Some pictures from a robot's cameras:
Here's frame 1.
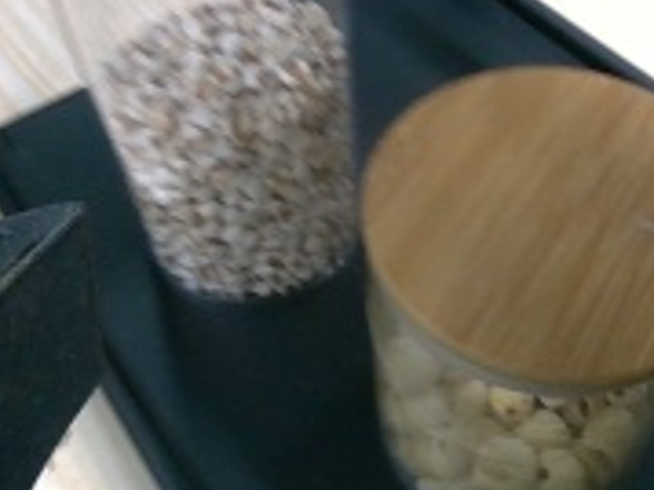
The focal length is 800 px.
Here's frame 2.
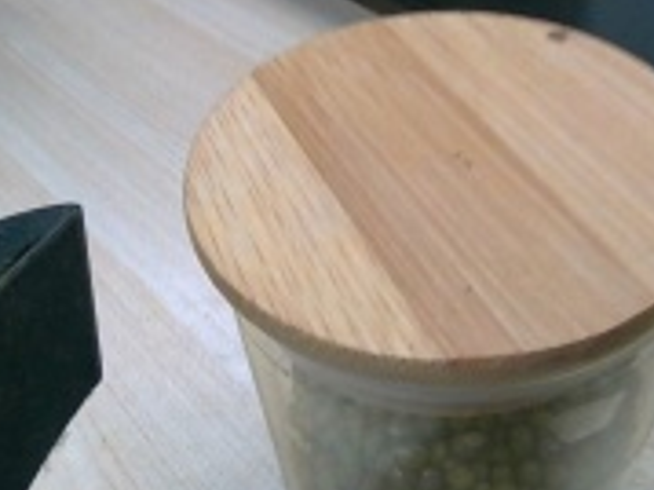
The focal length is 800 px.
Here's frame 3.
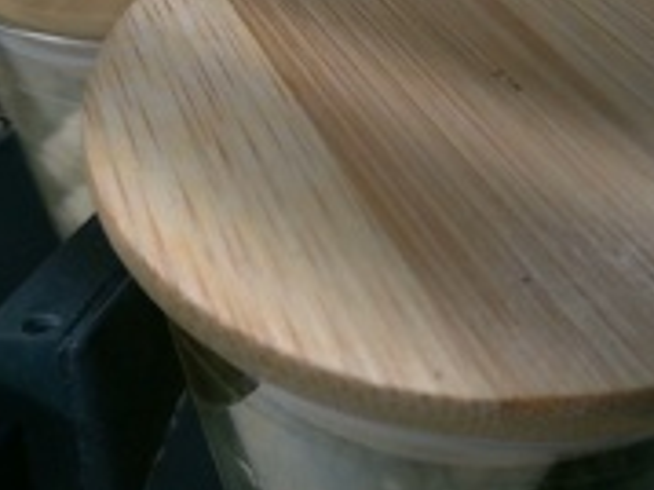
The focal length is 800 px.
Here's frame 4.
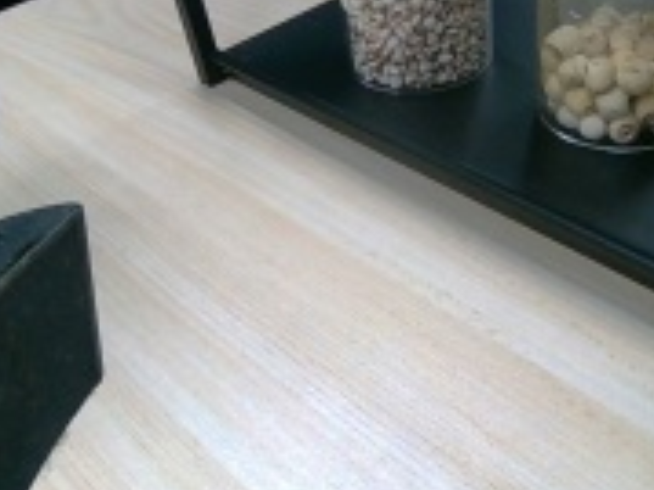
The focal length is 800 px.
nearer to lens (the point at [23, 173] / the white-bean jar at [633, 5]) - the white-bean jar at [633, 5]
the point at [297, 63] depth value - 395mm
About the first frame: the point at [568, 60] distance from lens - 326mm
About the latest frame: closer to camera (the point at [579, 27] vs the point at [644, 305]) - the point at [644, 305]
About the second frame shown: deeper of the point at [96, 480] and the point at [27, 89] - the point at [27, 89]
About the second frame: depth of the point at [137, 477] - 163mm
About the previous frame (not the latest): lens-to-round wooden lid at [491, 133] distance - 67mm
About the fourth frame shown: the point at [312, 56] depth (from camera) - 400mm
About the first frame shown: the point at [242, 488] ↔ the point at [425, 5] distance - 225mm
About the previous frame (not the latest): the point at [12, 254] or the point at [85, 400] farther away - the point at [12, 254]
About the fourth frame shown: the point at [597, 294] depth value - 239mm
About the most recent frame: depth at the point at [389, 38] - 349mm
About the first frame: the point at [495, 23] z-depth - 343mm
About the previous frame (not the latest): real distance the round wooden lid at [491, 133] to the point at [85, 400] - 41mm
